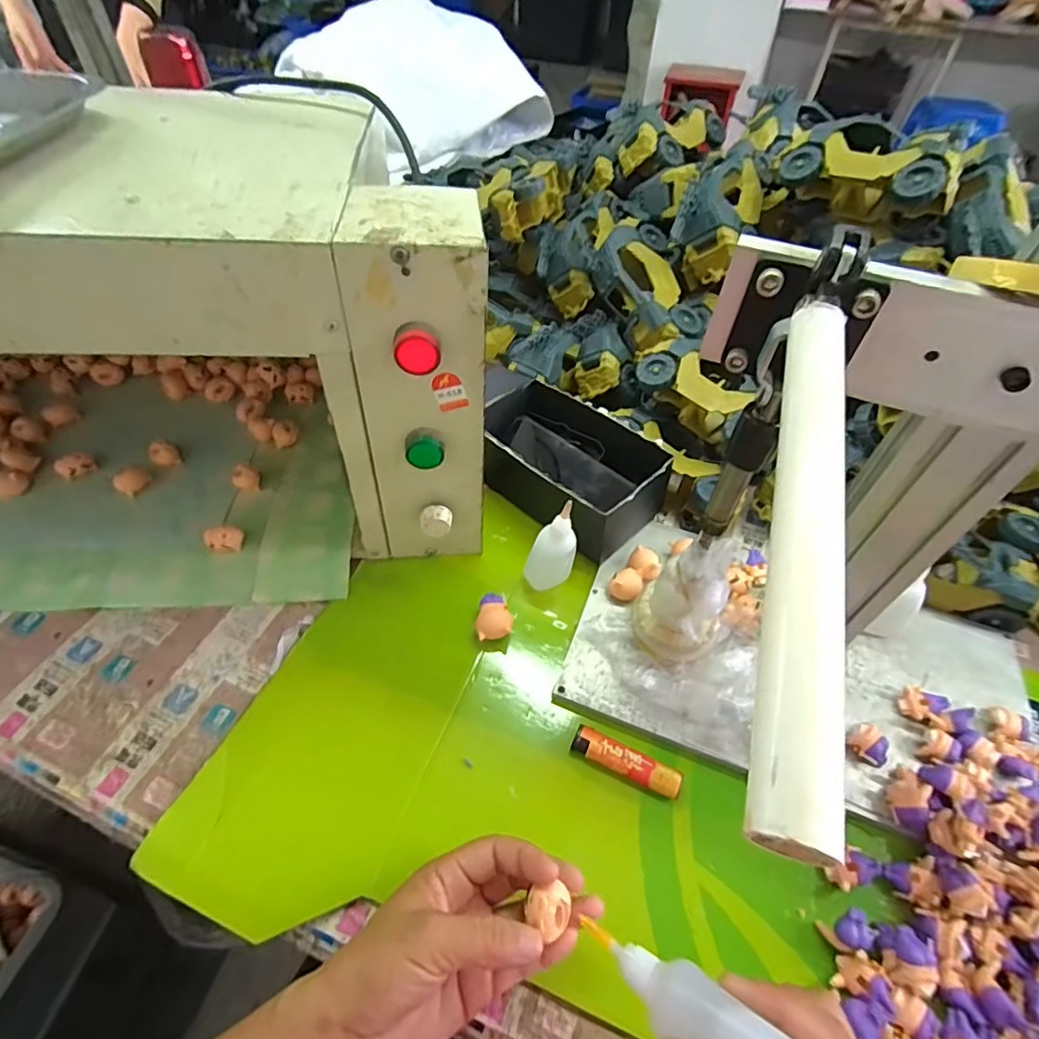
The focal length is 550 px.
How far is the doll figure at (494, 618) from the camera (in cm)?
46.2
